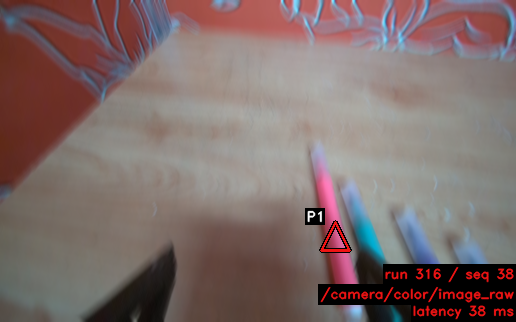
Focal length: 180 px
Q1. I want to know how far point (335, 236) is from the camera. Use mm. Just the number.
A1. 147

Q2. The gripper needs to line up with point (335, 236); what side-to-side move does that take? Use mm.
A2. 60 right

